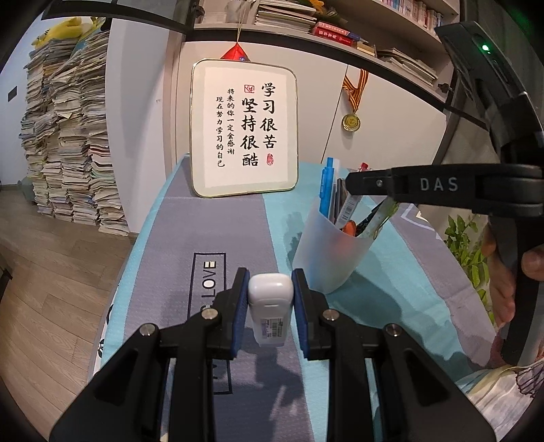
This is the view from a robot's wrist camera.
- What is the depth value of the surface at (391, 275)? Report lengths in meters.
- Around 0.267 meters
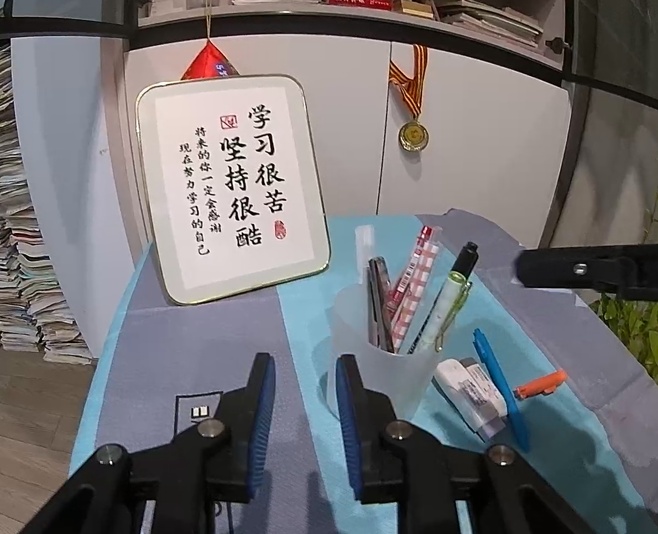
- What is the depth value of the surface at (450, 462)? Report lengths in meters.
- Around 0.068 meters
